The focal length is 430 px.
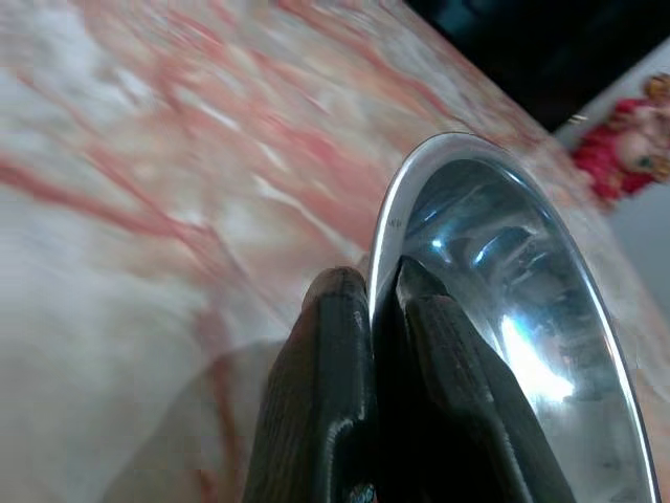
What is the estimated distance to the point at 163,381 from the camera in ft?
0.42

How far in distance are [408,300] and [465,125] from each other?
1.729 feet

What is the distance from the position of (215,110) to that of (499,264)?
0.550ft

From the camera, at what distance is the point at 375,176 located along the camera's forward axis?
0.30 meters

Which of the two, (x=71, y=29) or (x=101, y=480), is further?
(x=71, y=29)

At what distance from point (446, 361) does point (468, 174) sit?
94mm

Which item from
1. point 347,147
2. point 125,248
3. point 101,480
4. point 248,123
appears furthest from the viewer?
point 347,147

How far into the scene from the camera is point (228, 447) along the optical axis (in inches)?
5.11

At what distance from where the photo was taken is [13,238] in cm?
12.9

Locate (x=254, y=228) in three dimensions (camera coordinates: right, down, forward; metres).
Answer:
(-0.039, -0.011, 0.196)

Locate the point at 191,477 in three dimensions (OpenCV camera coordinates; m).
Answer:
(-0.042, 0.063, 0.118)

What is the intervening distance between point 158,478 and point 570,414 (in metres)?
0.16

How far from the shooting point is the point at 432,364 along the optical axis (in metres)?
0.06

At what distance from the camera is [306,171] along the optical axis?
0.25 m

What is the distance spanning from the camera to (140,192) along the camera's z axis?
0.556 feet

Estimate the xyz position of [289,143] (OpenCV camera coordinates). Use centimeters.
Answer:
(-3.0, -6.6, 25.8)

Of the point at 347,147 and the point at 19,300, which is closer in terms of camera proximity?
the point at 19,300

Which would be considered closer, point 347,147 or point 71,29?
point 71,29

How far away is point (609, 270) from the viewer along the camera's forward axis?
0.58 m

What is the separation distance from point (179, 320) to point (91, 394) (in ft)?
0.12

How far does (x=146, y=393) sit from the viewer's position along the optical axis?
0.407ft

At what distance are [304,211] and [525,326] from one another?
0.399 ft

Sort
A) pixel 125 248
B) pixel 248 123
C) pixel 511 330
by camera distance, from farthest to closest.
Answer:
1. pixel 248 123
2. pixel 511 330
3. pixel 125 248
